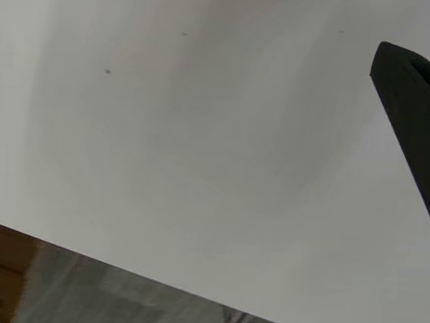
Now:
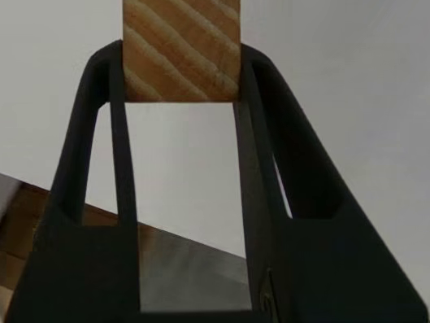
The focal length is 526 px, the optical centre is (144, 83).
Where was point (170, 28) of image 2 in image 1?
moved
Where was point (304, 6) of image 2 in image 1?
out of view
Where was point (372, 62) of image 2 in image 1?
out of view
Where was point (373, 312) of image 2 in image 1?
on the gripper
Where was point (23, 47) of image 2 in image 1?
out of view
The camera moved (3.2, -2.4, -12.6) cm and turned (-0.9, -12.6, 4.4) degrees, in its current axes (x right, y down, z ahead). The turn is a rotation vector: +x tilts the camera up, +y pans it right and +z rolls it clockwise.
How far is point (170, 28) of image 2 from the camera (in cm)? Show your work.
Same point in image 1: it moved, so can't triangulate
Estimated depth ≈ 10.9 cm
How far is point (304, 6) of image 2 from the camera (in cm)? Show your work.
Same point in image 1: out of view, so can't triangulate
Estimated depth ≈ 26.0 cm
